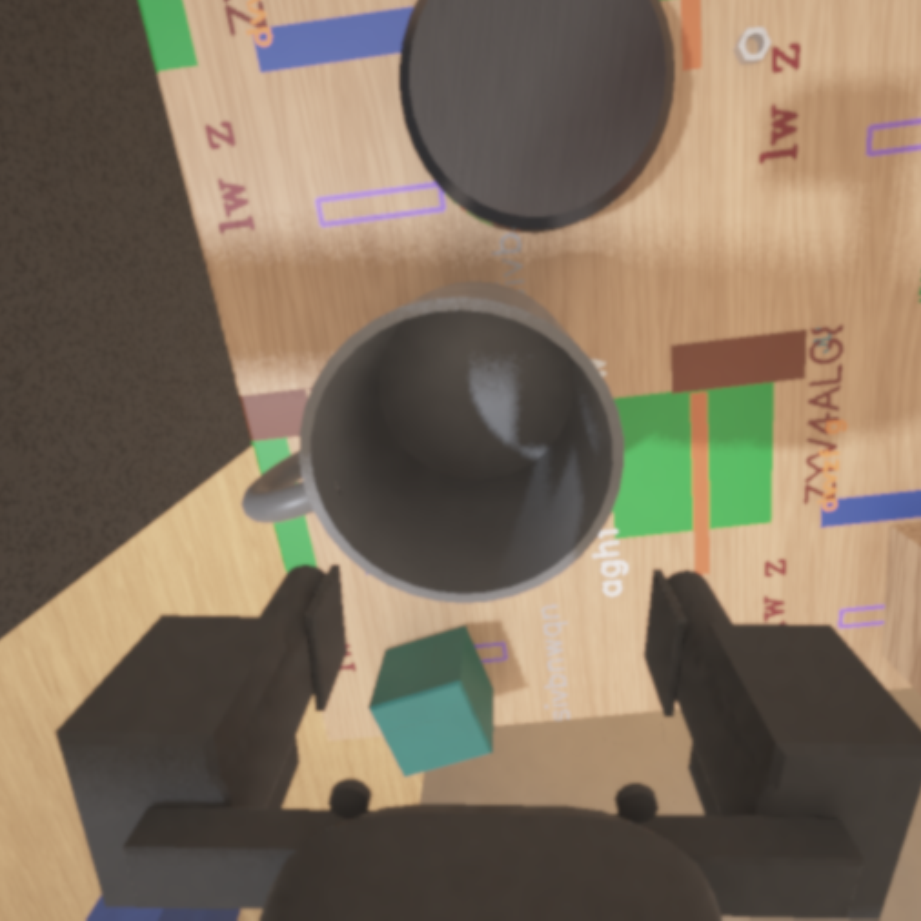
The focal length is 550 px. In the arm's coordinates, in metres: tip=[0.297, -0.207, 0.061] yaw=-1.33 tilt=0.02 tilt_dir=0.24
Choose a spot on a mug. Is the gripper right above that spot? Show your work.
Mug: at (455, 448)
Spot straight below the gripper: (498, 441)
Gap right in the image ~ -0.017 m
Gap up in the image ~ -0.003 m
Image right, in the arm's axes = (cos(yaw), sin(yaw)) = (cos(-1.33), sin(-1.33)) = (0.238, -0.971)
Image up, in the arm's axes = (-sin(yaw), cos(yaw)) = (0.971, 0.238)
Move = gap right * image right + gap up * image up = -0.017 * (0.238, -0.971) + (-0.003) * (0.971, 0.238) = (-0.007, 0.016) m
New position = tip + move = (0.297, -0.207) + (-0.007, 0.016) = (0.290, -0.191) m
Length of the move = sqrt((-0.007)**2 + 0.016**2) = 0.017 m
Lined up (within 0.02 m)? 0.017 < 0.02, so yes
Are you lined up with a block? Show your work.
Block: at (434, 701)
Spot straight below the gripper: (498, 441)
Gap right in the image ~ -0.025 m
Gap up in the image ~ -0.101 m
Image right, in the arm's axes = (cos(yaw), sin(yaw)) = (cos(-1.33), sin(-1.33)) = (0.238, -0.971)
Image up, in the arm's axes = (-sin(yaw), cos(yaw)) = (0.971, 0.238)
Move = gap right * image right + gap up * image up = -0.025 * (0.238, -0.971) + (-0.101) * (0.971, 0.238) = (-0.104, 0.000) m
New position = tip + move = (0.297, -0.207) + (-0.104, 0.000) = (0.193, -0.207) m
Length of the move = sqrt((-0.104)**2 + 0.000**2) = 0.104 m
Lined up (within 0.02 m)? 0.104 >= 0.02, so no
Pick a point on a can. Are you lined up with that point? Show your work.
Can: at (536, 75)
Spot straight below the gripper: (498, 441)
Gap right in the image ~ 0.010 m
Gap up in the image ~ 0.127 m
Image right, in the arm's axes = (cos(yaw), sin(yaw)) = (cos(-1.33), sin(-1.33)) = (0.238, -0.971)
Image up, in the arm's axes = (-sin(yaw), cos(yaw)) = (0.971, 0.238)
Move = gap right * image right + gap up * image up = 0.010 * (0.238, -0.971) + 0.127 * (0.971, 0.238) = (0.126, 0.021) m
New position = tip + move = (0.297, -0.207) + (0.126, 0.021) = (0.423, -0.186) m
Length of the move = sqrt(0.126**2 + 0.021**2) = 0.128 m
Lined up (within 0.02 m)? 0.128 >= 0.02, so no
